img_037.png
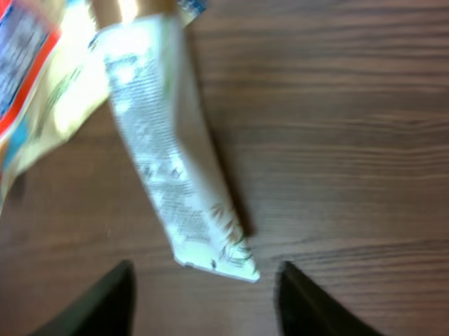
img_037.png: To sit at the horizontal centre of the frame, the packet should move right.
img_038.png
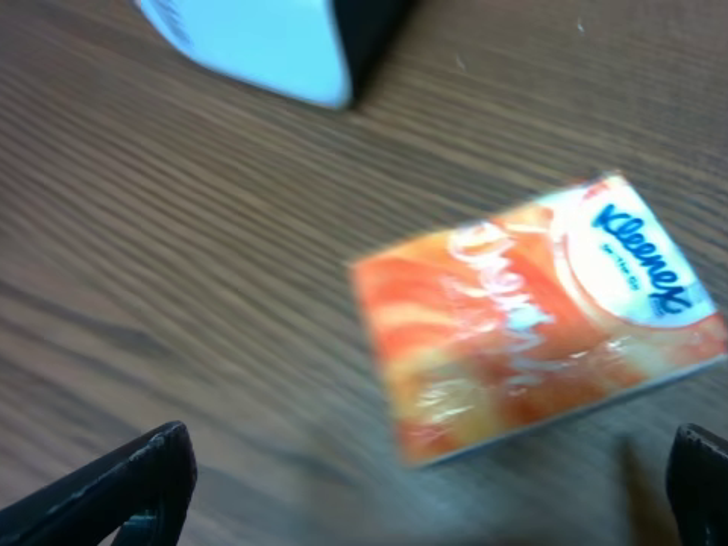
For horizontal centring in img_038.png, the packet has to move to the left.
